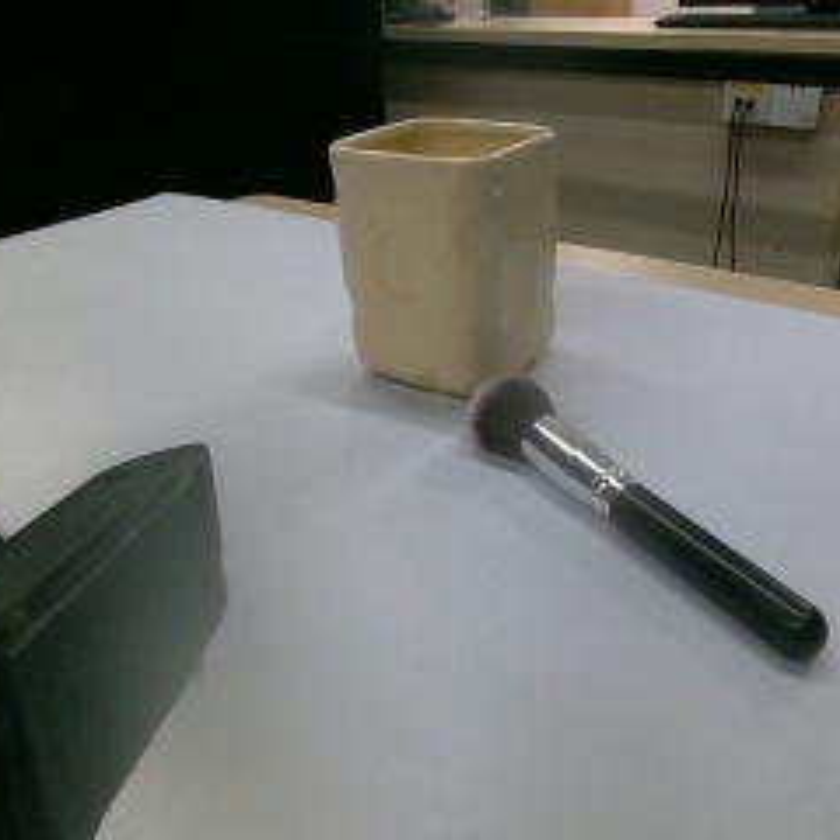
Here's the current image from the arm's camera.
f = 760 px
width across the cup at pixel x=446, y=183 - 9.6 centimeters
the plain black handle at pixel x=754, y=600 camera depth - 22.0 centimeters
